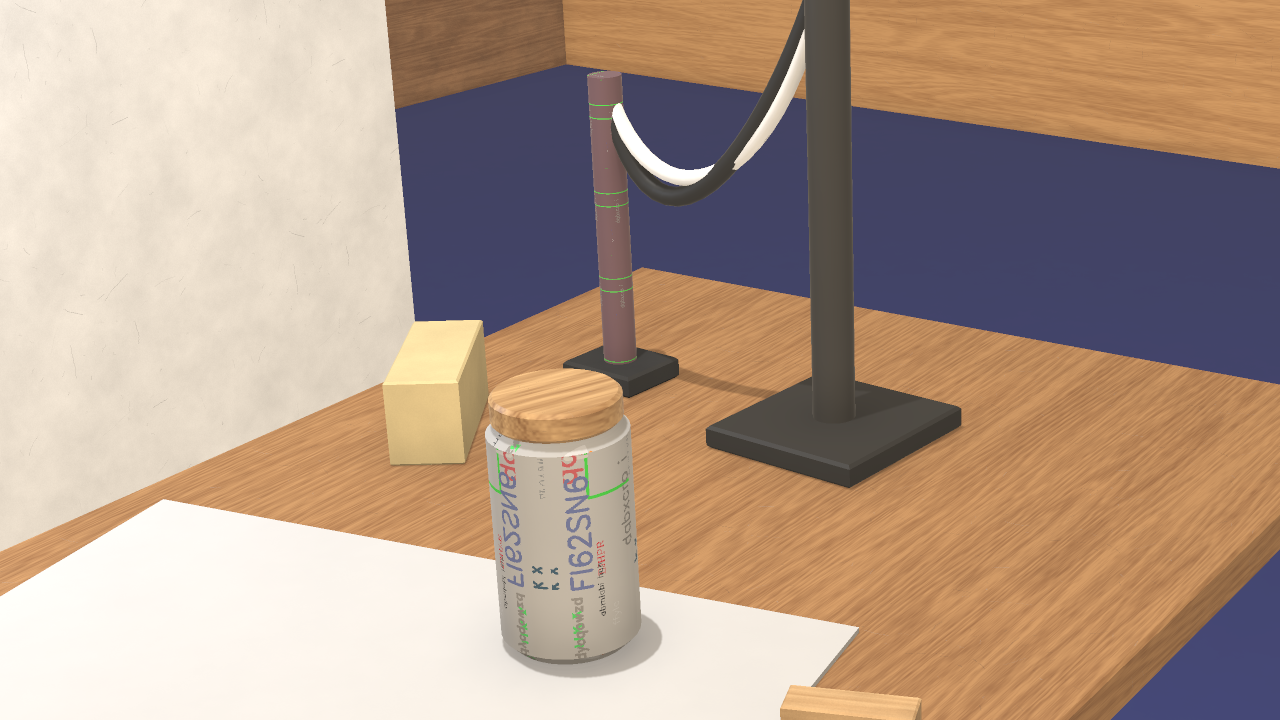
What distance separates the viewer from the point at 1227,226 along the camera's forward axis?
3851mm

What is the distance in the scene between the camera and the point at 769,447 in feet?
3.959

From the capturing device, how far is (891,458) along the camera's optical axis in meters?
1.200

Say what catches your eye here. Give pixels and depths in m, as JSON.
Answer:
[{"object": "block", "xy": [436, 393], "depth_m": 1.222}]

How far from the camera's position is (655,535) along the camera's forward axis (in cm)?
112.7

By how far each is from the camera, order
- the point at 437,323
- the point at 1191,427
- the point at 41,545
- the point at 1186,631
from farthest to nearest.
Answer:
the point at 437,323
the point at 1191,427
the point at 41,545
the point at 1186,631

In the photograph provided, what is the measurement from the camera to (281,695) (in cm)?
97.1

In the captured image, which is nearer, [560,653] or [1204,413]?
[560,653]

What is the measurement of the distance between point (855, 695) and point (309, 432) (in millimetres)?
520

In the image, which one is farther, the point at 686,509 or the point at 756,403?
the point at 756,403

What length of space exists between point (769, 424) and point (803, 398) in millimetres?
48

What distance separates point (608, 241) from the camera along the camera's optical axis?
1.320 meters

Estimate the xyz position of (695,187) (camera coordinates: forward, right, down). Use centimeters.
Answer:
(125.8, 3.5, -10.9)

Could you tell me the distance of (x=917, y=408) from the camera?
124.8 centimetres

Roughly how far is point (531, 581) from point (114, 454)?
690 mm

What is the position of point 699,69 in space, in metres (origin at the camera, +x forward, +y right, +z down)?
(5.271, 0.158, -0.770)

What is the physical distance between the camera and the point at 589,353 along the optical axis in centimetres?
137.3

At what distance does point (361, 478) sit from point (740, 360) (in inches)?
11.83
